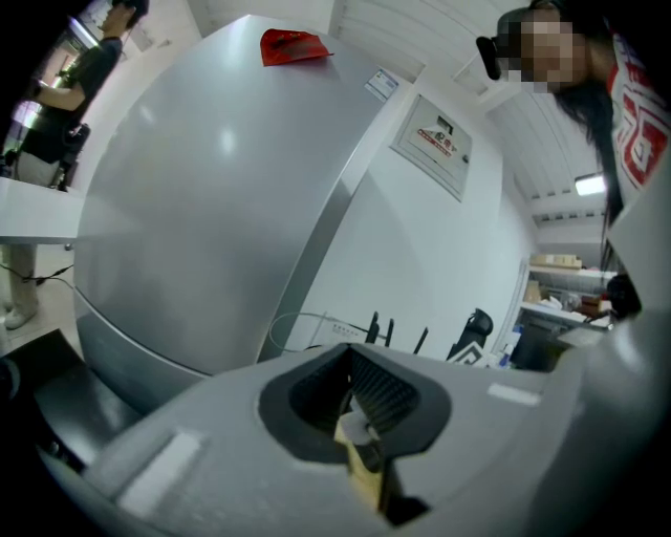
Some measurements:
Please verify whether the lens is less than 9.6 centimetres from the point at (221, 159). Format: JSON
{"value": false}
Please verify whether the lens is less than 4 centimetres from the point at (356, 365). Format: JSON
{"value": false}
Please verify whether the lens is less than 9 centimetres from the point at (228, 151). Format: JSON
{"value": false}
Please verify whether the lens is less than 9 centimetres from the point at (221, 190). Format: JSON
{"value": false}
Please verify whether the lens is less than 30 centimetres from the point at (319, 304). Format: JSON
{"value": false}
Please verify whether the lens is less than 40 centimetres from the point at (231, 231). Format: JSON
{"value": true}
